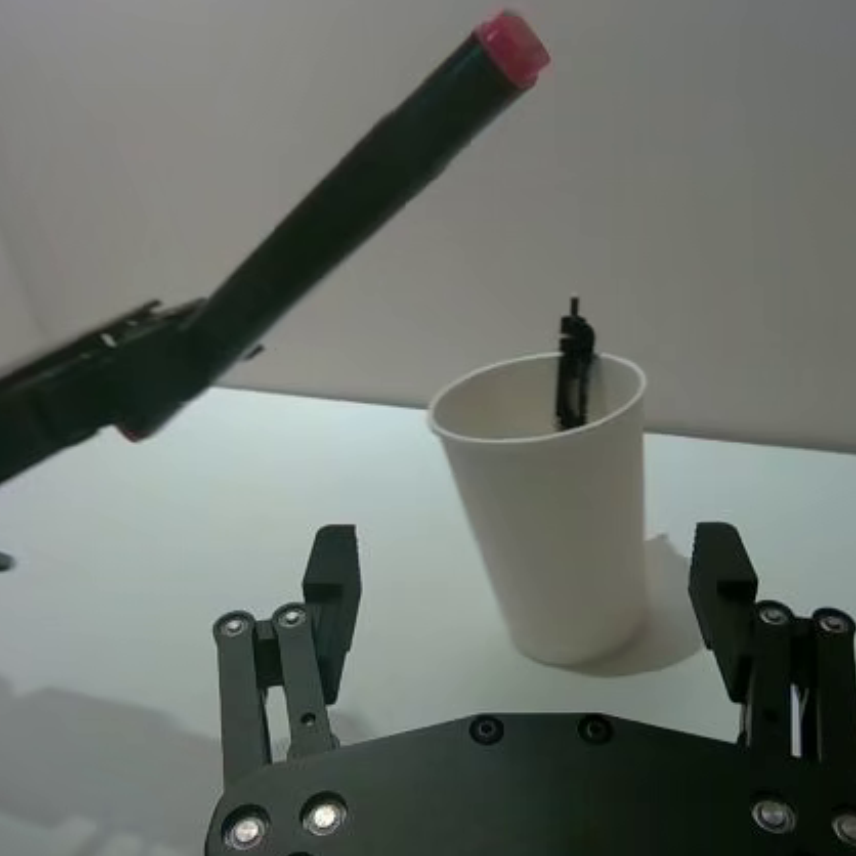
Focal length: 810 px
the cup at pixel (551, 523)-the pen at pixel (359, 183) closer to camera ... The pen.
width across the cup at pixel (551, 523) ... 7 centimetres.
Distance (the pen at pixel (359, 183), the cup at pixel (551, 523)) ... 18 centimetres.
